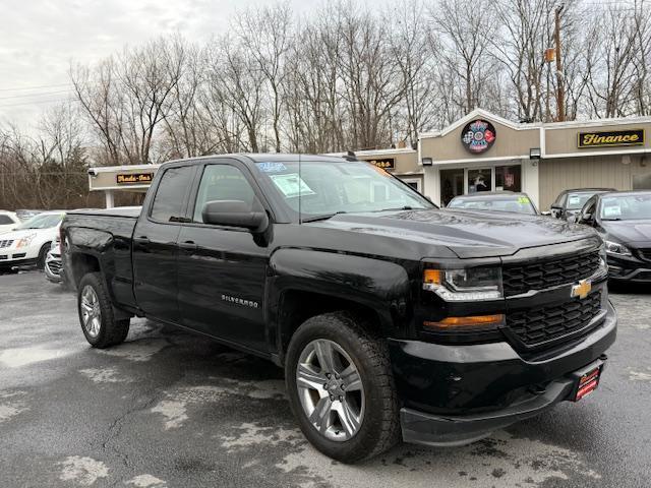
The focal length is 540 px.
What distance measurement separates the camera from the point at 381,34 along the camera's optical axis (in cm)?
3356

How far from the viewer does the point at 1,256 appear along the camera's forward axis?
13.3m

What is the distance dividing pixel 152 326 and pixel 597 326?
17.0 ft

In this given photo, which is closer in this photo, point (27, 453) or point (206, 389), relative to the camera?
point (27, 453)

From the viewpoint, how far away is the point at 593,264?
3203 mm

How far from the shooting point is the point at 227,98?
127 ft

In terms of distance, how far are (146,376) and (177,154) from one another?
40.0m

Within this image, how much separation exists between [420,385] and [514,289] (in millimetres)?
662

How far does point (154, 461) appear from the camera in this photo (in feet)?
10.5

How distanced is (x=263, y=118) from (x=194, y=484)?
3635 centimetres

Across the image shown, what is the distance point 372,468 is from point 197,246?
6.58 feet

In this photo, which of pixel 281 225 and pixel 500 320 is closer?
pixel 500 320

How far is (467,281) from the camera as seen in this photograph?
2.59 meters

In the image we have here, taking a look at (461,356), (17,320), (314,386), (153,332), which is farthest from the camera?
(17,320)

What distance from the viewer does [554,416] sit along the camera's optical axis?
3.63 metres

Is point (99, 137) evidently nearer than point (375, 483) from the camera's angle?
No

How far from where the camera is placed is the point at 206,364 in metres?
5.07

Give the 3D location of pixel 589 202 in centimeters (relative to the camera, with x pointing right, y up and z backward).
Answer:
(479, 75, -979)

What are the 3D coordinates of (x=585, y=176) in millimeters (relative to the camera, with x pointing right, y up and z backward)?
(10058, 2618, -20875)

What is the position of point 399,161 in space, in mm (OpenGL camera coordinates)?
(3247, 3650, -23750)

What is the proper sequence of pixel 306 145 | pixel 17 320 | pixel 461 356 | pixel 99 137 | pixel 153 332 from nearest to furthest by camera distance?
pixel 461 356
pixel 153 332
pixel 17 320
pixel 306 145
pixel 99 137

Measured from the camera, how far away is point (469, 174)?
22719 millimetres

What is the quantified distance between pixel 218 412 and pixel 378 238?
6.34 feet
